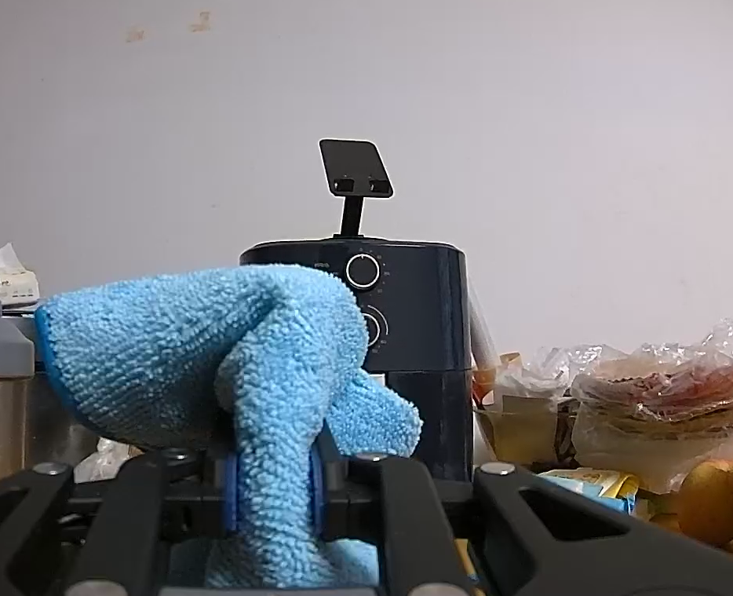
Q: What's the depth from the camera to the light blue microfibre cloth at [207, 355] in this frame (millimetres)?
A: About 124mm
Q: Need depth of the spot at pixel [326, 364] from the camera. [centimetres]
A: About 12.3cm
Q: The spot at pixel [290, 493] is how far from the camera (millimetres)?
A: About 101mm
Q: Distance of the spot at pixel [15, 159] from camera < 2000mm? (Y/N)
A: Y
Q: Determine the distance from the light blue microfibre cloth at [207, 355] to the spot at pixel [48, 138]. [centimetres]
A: About 107.6cm
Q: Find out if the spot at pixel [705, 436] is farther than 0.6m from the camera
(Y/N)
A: N
